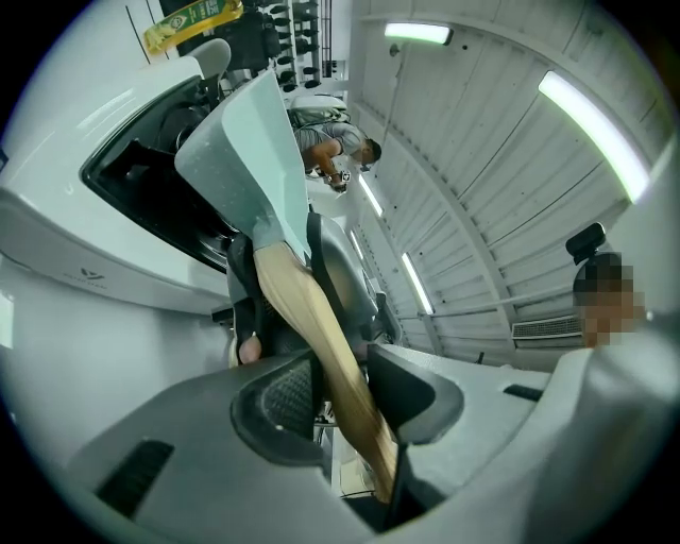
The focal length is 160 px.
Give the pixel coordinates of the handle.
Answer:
(319, 329)

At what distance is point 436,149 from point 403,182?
96.0 cm

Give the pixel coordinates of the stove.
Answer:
[52,235]

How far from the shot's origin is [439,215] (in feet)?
6.996

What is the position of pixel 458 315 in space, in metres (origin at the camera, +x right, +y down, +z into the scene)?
(1.980, 0.778, 2.329)

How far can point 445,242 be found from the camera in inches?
86.85

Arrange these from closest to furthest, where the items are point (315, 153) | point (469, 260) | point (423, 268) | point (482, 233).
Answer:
point (315, 153) → point (482, 233) → point (469, 260) → point (423, 268)

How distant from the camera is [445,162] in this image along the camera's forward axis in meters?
1.636

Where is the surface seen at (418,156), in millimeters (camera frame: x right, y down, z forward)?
(1119, -1669, 1949)

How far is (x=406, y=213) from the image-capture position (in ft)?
9.564

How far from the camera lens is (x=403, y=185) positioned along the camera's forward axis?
2675 millimetres

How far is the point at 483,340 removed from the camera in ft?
6.036

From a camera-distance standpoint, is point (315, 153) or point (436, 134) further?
point (436, 134)

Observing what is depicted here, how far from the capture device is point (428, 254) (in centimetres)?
270.5

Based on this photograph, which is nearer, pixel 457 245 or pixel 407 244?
pixel 457 245

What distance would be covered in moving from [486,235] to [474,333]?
1.571 m

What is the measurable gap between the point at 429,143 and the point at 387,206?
1.807m

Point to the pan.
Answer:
[250, 138]

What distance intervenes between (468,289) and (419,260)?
119.0 cm

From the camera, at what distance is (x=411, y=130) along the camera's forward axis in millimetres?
1884
